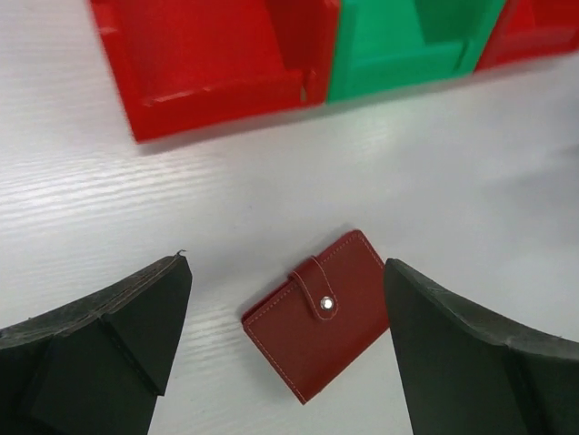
**Estimate the straight-line distance from the gripper tips to the card holder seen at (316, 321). Use m. No need to be exact.**
0.13 m

